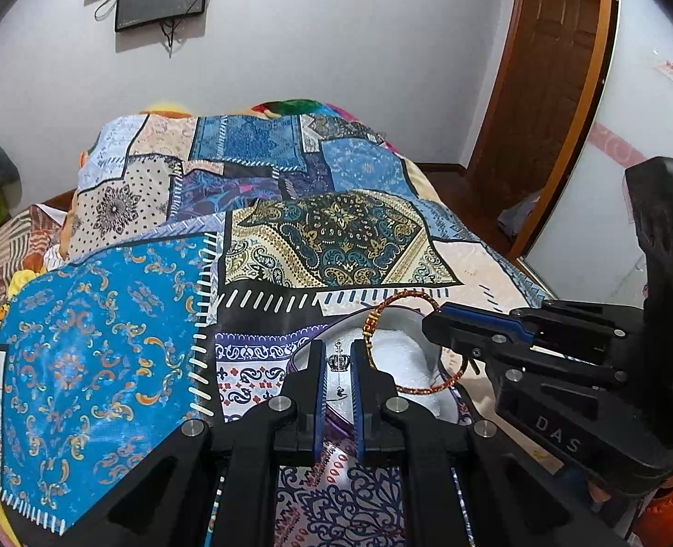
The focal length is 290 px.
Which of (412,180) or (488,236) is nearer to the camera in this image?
(412,180)

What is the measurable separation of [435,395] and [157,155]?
0.562 metres

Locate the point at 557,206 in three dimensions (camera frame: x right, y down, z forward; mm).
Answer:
(935, -288, 915)

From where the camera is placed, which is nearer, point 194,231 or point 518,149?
point 194,231

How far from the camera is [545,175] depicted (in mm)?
1335

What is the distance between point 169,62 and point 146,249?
1204 mm

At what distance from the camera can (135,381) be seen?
141mm

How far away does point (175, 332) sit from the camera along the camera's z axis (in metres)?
0.179

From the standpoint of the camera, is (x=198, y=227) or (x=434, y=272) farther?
(x=434, y=272)

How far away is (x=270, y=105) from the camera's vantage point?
64.4cm

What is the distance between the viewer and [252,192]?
343 mm

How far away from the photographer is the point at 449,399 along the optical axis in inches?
6.04

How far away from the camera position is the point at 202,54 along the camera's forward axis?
861mm

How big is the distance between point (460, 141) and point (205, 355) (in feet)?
7.540

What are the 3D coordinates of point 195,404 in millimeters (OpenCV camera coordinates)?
(-81, 75, 137)

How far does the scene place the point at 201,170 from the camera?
0.449 metres

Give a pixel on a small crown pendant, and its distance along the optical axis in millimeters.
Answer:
(339, 360), 163 millimeters

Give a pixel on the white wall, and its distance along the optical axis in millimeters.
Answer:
(339, 72), 1205 millimeters

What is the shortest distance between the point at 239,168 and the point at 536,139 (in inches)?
70.35
